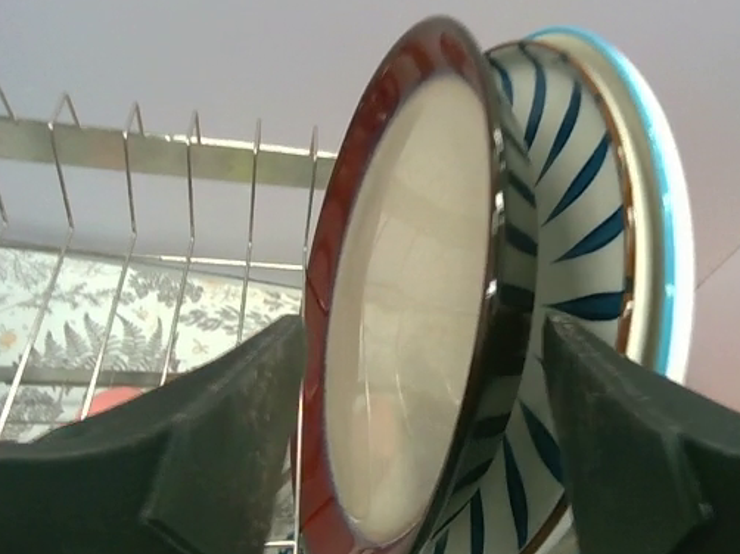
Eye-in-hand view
**Question:** What is the Euclidean distance from the gripper fingertips to the blue-striped plate near (509,517)?
**Answer:** Approximately 2.4 inches.

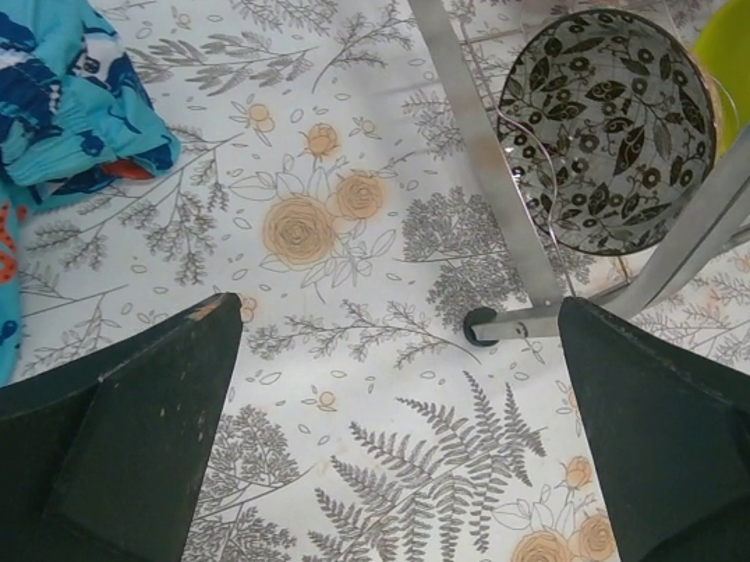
**Question:** What is the Euclidean distance from the gripper fingertips to the blue cloth near (63,119)?
**Answer:** Approximately 7.1 inches.

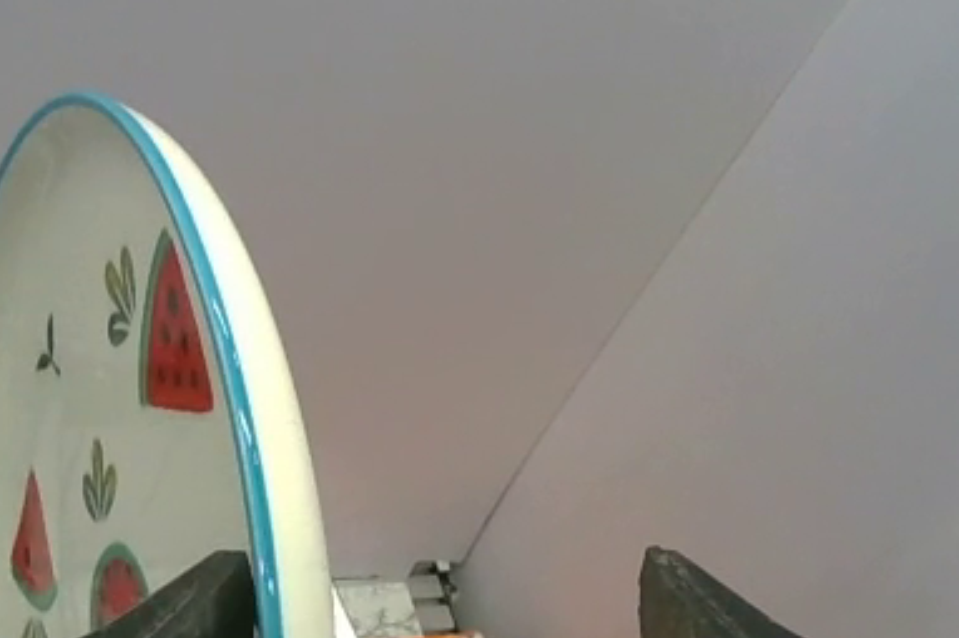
**Question:** What is the Euclidean distance from the gripper fingertips to the white plate near (121,408)?
**Answer:** Approximately 3.5 inches.

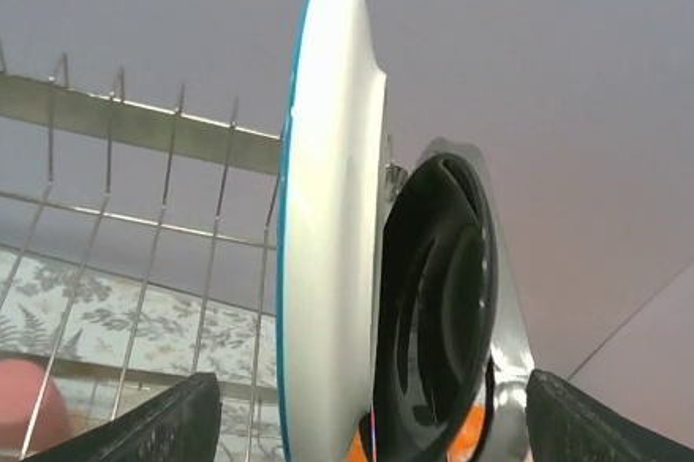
**Question:** What is the Euclidean distance from the gripper fingertips to the black plate near (438,252)?
**Answer:** Approximately 5.8 inches.

